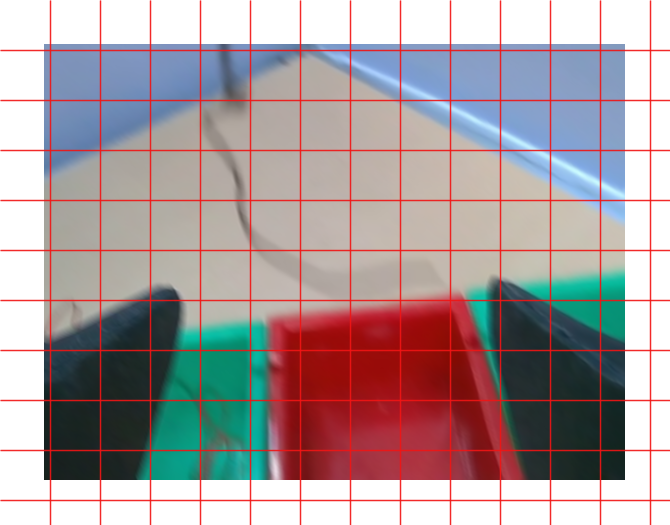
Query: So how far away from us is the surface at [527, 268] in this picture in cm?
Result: ~42.7 cm.
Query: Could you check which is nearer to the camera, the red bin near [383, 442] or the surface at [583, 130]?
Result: The red bin near [383, 442].
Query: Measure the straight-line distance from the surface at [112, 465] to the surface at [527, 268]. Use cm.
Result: ~37.6 cm.
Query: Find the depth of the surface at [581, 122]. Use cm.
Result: ~46.9 cm.
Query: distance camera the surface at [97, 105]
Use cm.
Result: ~61.2 cm.
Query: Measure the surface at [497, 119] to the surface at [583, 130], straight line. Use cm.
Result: ~10.0 cm.
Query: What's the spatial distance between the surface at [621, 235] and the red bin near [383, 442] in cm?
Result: ~26.7 cm.
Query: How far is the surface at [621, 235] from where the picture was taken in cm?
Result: ~43.9 cm.
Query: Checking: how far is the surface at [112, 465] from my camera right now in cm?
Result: ~11.1 cm.
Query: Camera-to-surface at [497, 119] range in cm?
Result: ~54.7 cm.
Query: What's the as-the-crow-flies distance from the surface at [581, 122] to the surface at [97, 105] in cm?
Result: ~52.0 cm.
